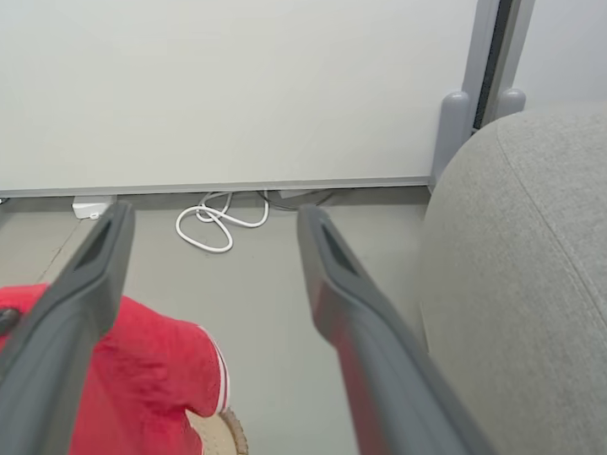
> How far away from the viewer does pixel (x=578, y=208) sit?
~31.1 cm.
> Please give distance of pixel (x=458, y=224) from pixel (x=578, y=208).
~10.6 cm.
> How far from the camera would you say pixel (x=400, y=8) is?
~59.8 cm.
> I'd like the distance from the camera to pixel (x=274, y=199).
~86.9 cm.
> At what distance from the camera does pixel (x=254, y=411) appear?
~54.8 cm.
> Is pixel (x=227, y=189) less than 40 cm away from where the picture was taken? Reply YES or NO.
NO.
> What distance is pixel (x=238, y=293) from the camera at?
~69.3 cm.
